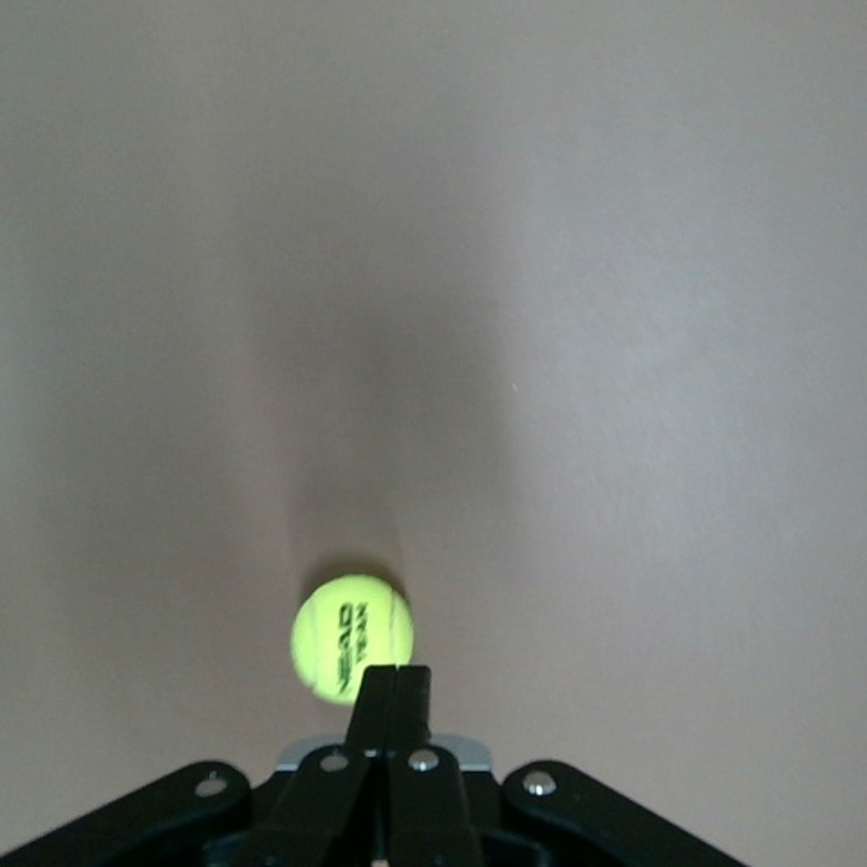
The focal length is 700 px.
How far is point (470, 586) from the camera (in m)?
0.365
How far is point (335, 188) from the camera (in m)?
0.339
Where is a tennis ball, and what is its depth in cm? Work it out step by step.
Position in the image: (354, 624)
Edges: (296, 673), (402, 597)
Span in the image = √((402 − 296)² + (673 − 597)²) = 130 px
Real span ≈ 6.2 cm
Depth = focal length × real span ÷ span in the image = 700 × 6.2 ÷ 130 = 33.4 cm
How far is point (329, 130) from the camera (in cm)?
33.5
